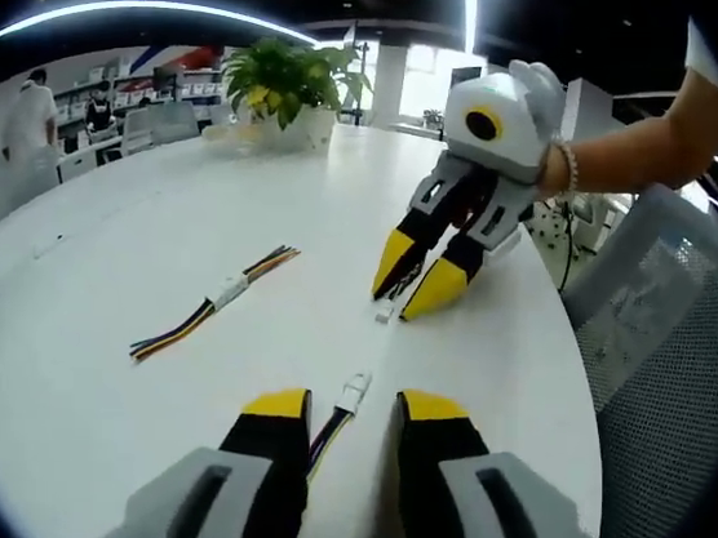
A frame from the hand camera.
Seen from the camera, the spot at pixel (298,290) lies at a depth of 19.3 cm.
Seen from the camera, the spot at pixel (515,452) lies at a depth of 10.0 cm.
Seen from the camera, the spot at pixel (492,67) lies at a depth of 343.8 cm.
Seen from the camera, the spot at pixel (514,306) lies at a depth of 20.5 cm.
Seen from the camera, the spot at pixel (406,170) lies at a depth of 57.2 cm.
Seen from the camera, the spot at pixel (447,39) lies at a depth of 344.1 cm.
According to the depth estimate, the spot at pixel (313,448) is 10.1 cm from the camera.
